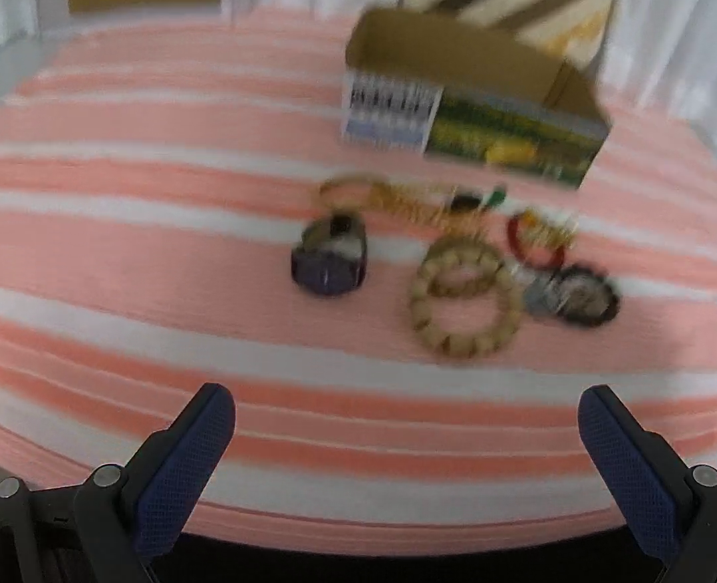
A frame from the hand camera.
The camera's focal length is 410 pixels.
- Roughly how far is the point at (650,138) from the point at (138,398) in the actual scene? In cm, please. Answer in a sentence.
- The Euclidean distance from the point at (650,138) to the point at (138,398) measures 80.5 cm.
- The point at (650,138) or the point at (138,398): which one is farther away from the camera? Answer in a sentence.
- Seen from the camera, of the point at (650,138) and the point at (138,398) the further one is the point at (650,138).
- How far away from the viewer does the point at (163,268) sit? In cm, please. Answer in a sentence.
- The distance from the camera to the point at (163,268) is 28.1 cm.
